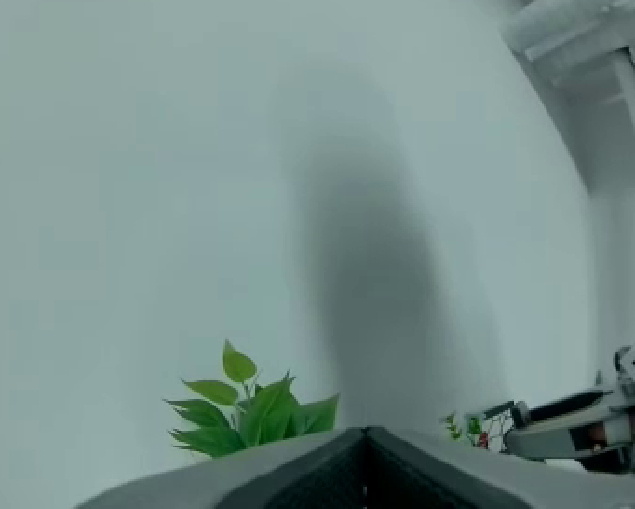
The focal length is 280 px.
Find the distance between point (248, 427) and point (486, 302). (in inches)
They're about 19.9 in apart.
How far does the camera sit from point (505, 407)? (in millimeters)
Approximately 483 mm.
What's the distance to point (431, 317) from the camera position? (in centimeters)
Roughly 44.8 cm.
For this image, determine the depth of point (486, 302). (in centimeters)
Around 50.8 cm.
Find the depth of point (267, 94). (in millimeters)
The depth is 400 mm.
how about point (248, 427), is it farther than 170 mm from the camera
Yes.
